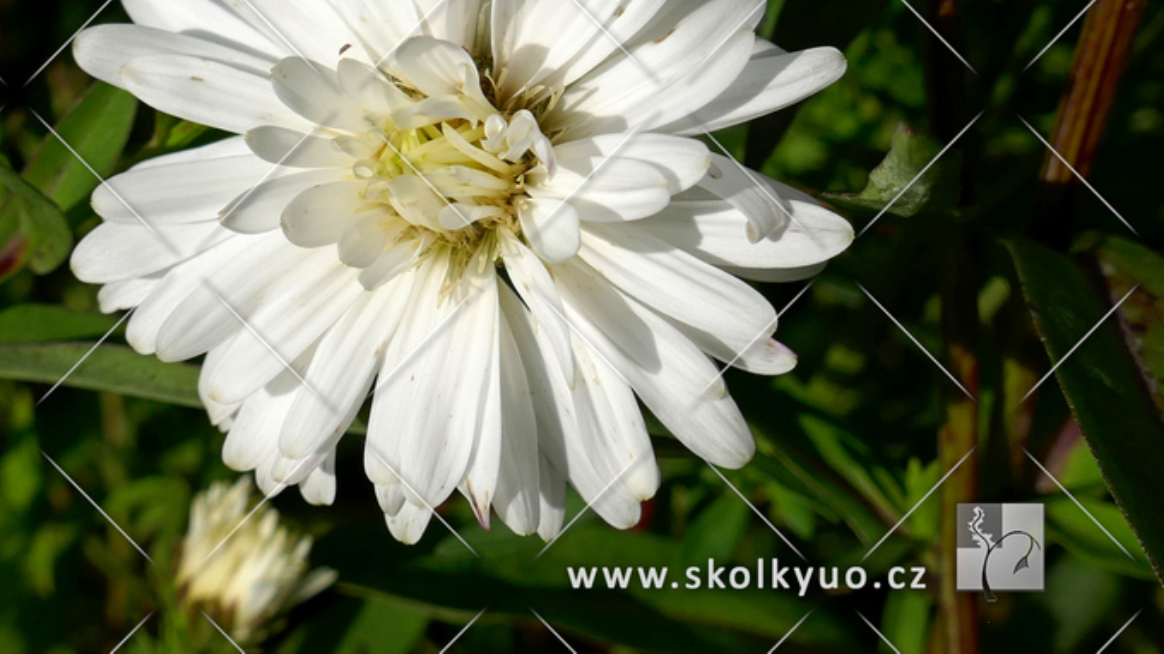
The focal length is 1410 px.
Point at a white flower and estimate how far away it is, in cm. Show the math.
Location: (463, 172)
Endpoints: (79, 62), (839, 247)
Size in the image = sqrt((839 - 79)^2 + (247 - 62)^2) = 782 px
Real size: about 3.9 cm
Depth = focal length * real size / size in the image = 1410 * 3.9 / 782 = 7.0 cm
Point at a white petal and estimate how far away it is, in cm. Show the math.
Location: (262, 298)
Endpoints: (160, 332), (353, 271)
Size in the image = sqrt((353 - 160)^2 + (332 - 271)^2) = 202 px
Real size: about 1.0 cm
Depth = focal length * real size / size in the image = 1410 * 1.0 / 202 = 7.0 cm
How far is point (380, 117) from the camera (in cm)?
7.1
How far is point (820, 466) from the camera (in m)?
0.082
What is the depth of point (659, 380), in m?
0.070
